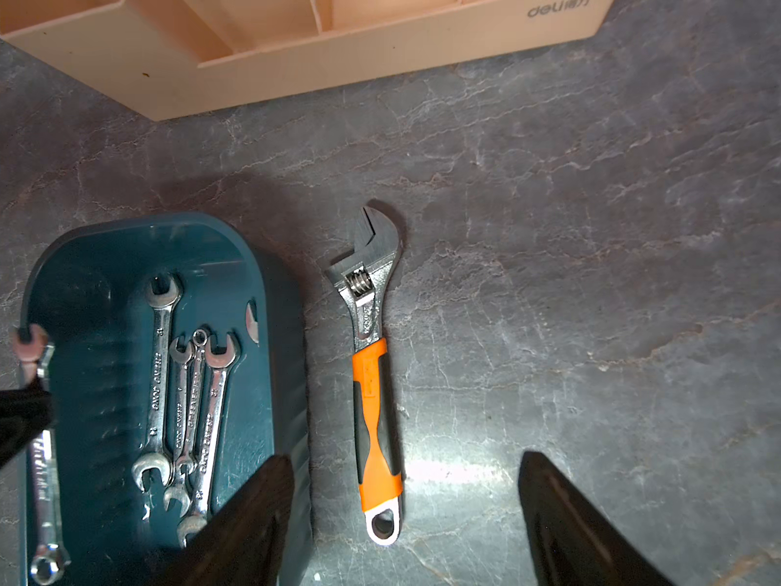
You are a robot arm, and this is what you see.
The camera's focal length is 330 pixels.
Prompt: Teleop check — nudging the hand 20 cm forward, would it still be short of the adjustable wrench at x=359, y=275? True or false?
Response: false

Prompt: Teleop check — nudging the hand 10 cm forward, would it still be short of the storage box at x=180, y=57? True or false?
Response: true

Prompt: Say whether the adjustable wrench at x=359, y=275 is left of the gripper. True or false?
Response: true

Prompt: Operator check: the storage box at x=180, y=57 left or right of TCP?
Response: left

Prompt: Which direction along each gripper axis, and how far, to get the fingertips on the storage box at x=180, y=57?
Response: 13.6 cm to the left, 11.6 cm up, 17.3 cm forward

